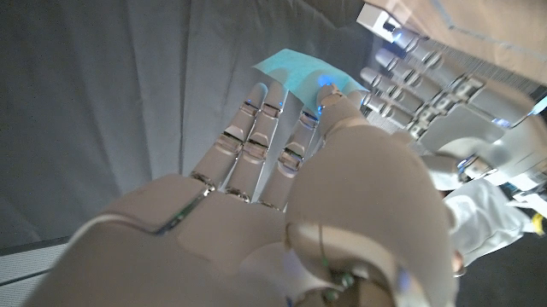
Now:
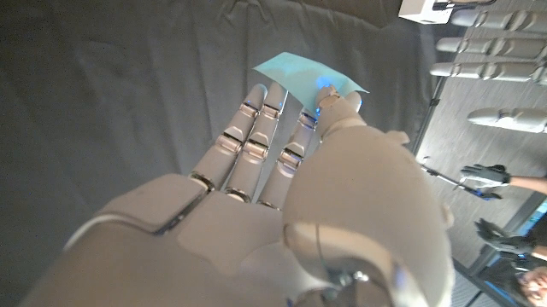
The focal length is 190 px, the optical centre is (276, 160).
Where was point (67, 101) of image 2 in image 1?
out of view
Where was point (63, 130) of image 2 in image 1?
out of view
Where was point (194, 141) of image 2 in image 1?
[125, 76]
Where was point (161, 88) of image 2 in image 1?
out of view
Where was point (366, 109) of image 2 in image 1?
hidden
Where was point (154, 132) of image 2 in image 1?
[67, 54]
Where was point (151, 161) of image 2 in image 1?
[66, 89]
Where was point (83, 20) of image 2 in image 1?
out of view
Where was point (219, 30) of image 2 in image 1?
out of view
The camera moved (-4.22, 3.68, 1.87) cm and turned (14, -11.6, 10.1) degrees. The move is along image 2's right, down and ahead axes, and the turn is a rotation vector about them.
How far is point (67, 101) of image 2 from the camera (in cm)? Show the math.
In image 1: out of view, so can't triangulate
Estimated depth ≈ 32.6 cm
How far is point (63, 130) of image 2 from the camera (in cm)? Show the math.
In image 1: out of view, so can't triangulate
Estimated depth ≈ 34.0 cm
